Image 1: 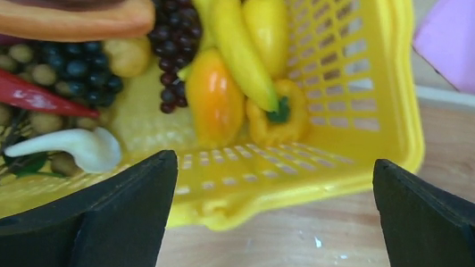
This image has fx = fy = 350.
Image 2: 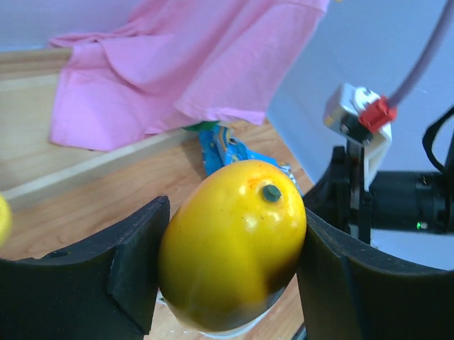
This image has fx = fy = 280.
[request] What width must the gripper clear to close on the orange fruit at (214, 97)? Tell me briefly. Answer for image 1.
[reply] 0.060 metres
